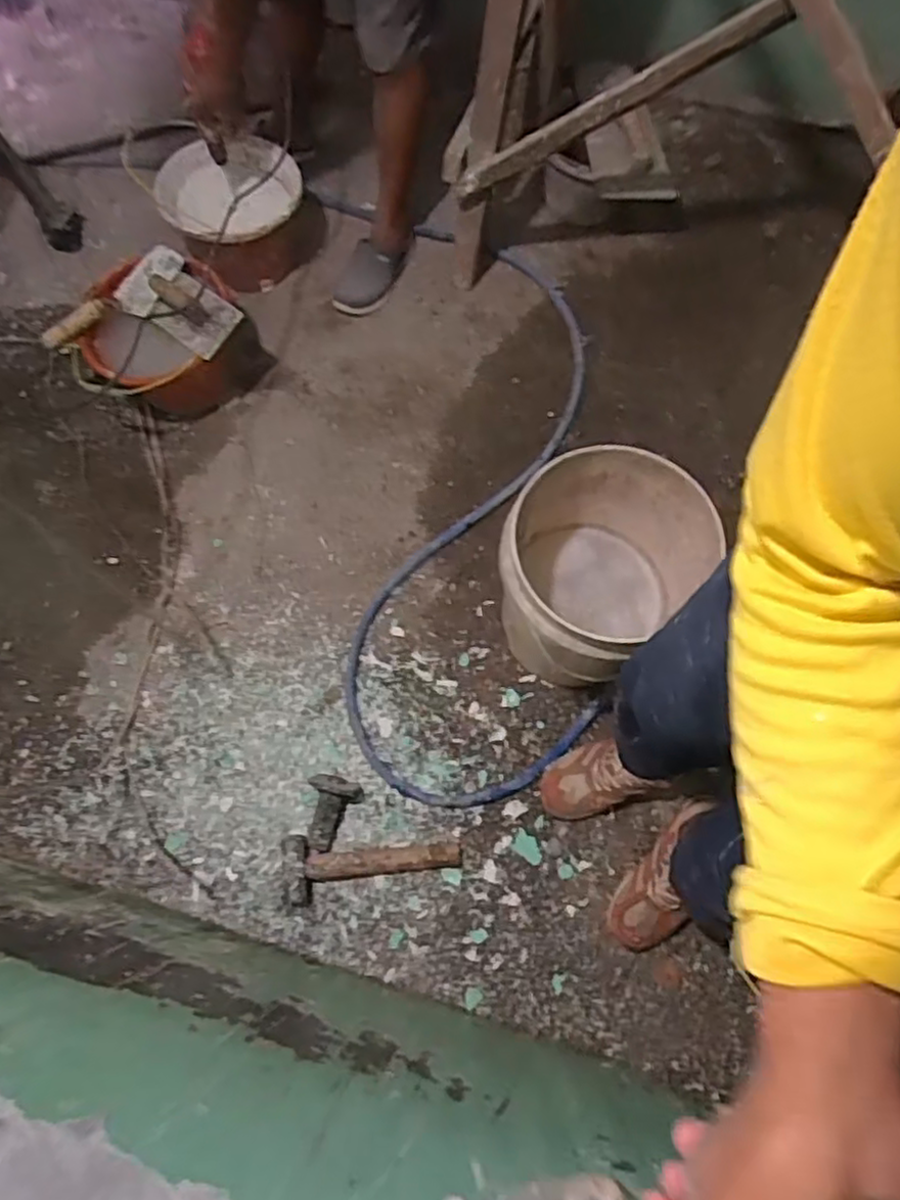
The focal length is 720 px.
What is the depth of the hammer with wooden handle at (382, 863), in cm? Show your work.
Endpoints: (283, 866), (460, 866)
True span ≈ 29.5 cm
Span in the image = 460 − 283 = 177 px
Distance from the camera = focal length × true span / span in the image = 720 × 29.5 / 177 = 120.0 cm
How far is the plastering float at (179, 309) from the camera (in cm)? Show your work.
Endpoints: (134, 267), (227, 338)
True span ≈ 21.3 cm
Span in the image = √((227 − 134)² + (338 − 267)²) = 117 px
Distance from the camera = focal length × true span / span in the image = 720 × 21.3 / 117 = 131.1 cm
